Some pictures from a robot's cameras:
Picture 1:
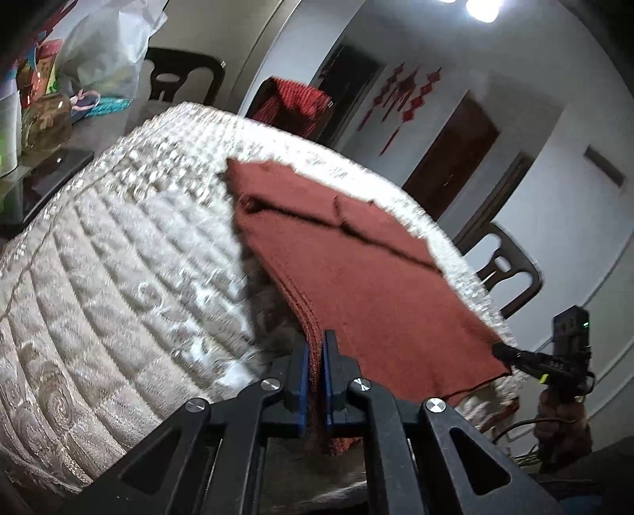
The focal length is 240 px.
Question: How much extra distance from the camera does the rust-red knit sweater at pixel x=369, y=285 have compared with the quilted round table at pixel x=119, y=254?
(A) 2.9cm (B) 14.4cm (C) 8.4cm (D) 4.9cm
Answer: C

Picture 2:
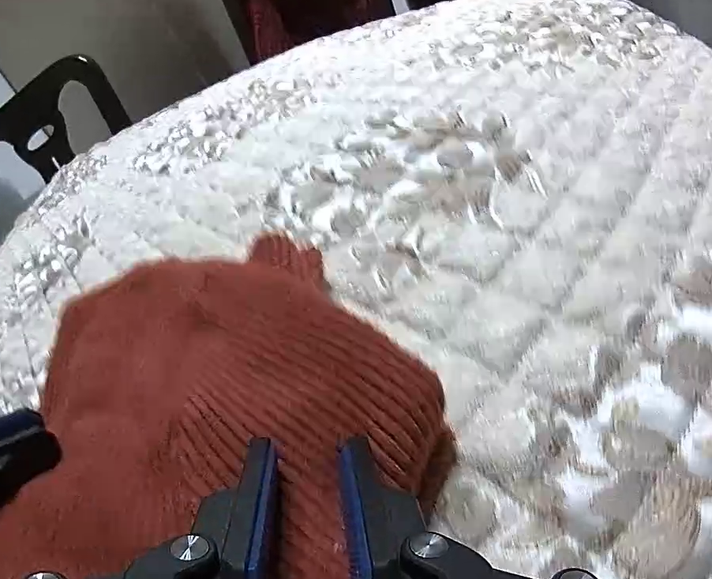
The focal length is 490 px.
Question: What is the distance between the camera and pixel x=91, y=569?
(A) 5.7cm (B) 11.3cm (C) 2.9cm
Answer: B

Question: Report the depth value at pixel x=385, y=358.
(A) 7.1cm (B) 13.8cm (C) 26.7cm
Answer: B

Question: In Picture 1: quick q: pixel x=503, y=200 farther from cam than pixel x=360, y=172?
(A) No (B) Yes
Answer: B

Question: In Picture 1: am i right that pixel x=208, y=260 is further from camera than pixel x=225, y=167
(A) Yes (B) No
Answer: B

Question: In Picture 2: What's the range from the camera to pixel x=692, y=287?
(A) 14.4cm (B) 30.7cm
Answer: A

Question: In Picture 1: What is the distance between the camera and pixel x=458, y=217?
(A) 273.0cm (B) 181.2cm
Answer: A

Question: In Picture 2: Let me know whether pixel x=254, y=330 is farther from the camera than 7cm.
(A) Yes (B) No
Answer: A

